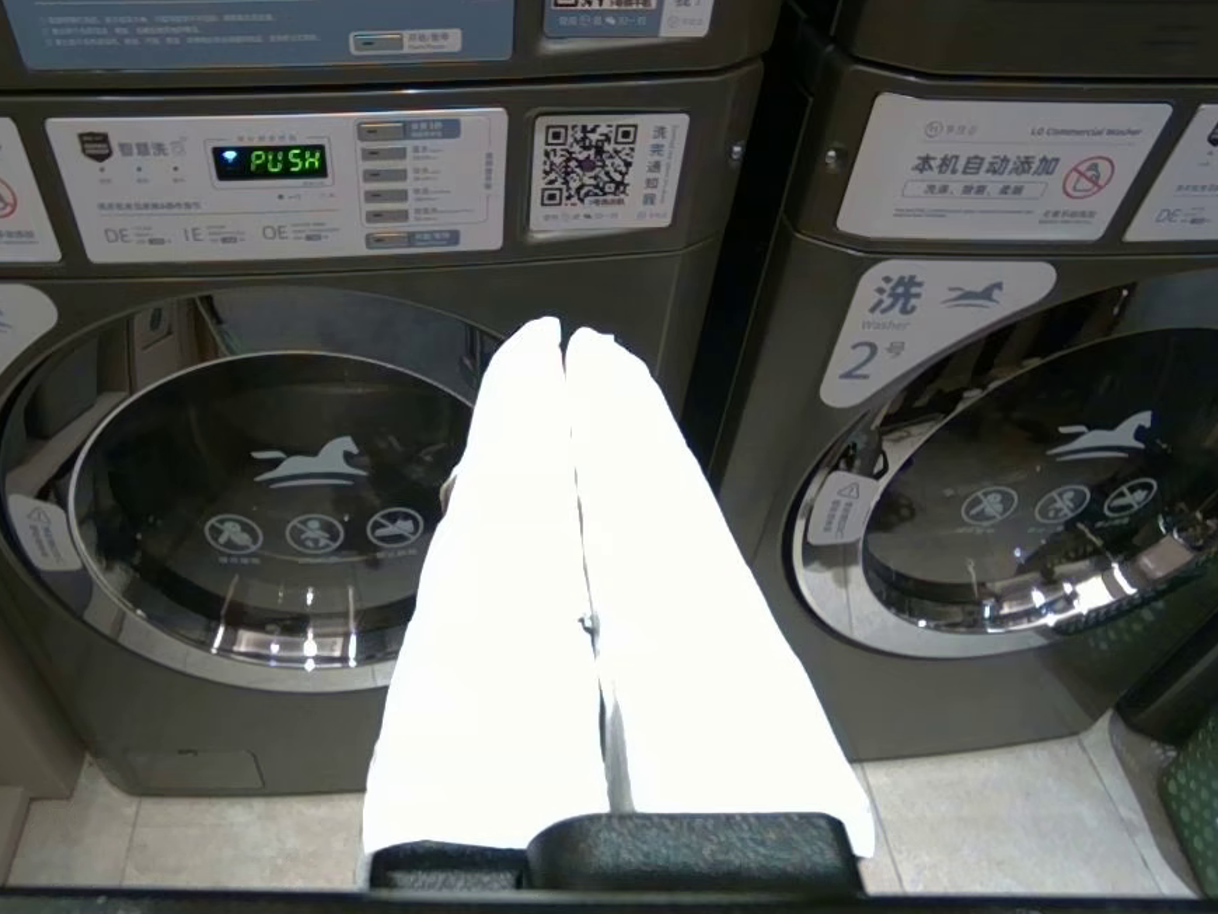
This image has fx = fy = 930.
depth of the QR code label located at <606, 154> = 60.4 cm
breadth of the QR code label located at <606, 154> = 10.0 cm
